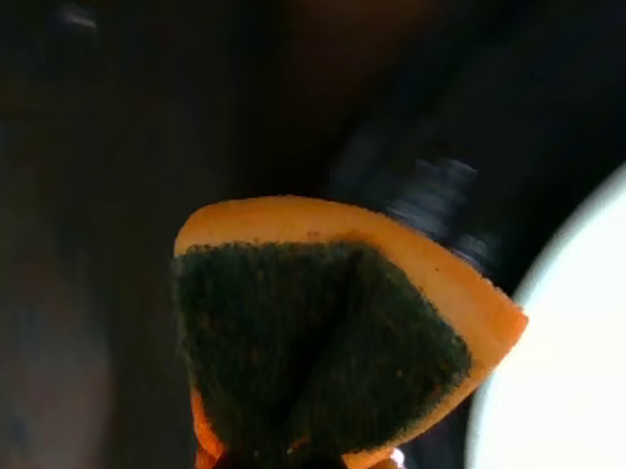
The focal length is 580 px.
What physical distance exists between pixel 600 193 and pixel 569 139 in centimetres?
1.5

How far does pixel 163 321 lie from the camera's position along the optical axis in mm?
159

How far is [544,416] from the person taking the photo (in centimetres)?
16.0

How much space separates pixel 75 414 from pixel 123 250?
0.180 ft

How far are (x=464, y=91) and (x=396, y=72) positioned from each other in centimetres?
1.7

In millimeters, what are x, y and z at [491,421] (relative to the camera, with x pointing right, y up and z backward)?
(49, -51, -159)

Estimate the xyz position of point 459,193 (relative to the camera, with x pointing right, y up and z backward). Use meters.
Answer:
(0.036, 0.010, -0.148)

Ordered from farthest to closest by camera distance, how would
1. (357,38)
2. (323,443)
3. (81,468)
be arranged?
(81,468) > (357,38) > (323,443)

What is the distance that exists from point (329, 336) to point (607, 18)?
0.333ft

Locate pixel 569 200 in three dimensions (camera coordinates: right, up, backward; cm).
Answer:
(6.3, 0.8, -14.7)

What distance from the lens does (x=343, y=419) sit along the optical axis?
0.292 ft

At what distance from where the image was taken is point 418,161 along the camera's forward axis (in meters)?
0.146

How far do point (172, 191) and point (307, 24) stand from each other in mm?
54

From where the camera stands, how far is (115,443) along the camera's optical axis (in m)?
0.169

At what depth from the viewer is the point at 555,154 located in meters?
0.144

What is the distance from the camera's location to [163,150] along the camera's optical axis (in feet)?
0.487

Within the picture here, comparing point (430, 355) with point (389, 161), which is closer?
point (430, 355)

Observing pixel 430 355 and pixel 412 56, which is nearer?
pixel 430 355

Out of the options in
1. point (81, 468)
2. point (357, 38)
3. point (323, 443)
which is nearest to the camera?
point (323, 443)

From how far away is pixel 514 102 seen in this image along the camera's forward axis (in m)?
0.141

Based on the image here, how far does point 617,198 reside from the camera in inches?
5.74

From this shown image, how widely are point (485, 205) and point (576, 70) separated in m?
0.037
